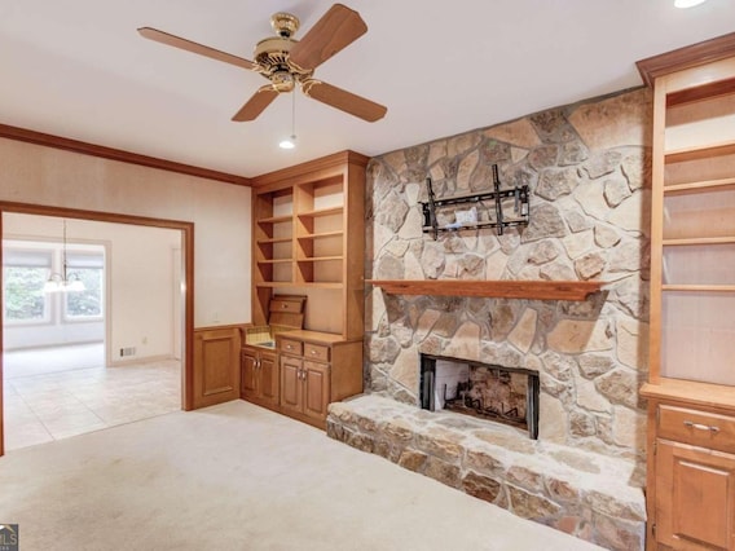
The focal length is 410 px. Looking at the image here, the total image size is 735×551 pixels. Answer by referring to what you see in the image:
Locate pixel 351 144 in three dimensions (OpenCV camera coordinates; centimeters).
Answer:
(-16, -124, 390)

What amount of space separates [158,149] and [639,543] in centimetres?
480

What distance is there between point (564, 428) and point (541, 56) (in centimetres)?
248

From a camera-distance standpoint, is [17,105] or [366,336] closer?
[17,105]

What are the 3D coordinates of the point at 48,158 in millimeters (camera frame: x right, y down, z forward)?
(-2894, -1061, 3620)

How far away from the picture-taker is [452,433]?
320cm

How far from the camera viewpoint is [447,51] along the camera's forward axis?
90.3 inches

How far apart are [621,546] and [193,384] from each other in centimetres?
411

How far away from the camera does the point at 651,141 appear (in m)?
2.71

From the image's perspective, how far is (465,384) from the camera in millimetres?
3910

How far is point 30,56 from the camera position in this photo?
2283 millimetres

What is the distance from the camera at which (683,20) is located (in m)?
2.06

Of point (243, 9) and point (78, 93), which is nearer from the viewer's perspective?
point (243, 9)

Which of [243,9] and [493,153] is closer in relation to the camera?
[243,9]

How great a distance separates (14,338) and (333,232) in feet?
27.2

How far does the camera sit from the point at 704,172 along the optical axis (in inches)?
101

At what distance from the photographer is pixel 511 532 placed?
99.5 inches

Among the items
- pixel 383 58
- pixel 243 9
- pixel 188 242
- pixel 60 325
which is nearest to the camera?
pixel 243 9

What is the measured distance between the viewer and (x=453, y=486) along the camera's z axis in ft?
9.93

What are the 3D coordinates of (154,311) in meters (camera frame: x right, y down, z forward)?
(-3.95, 0.66, 7.47)

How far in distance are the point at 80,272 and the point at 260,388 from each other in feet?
23.2

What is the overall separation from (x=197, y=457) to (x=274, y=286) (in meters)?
2.06

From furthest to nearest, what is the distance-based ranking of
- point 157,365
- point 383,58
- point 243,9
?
point 157,365, point 383,58, point 243,9
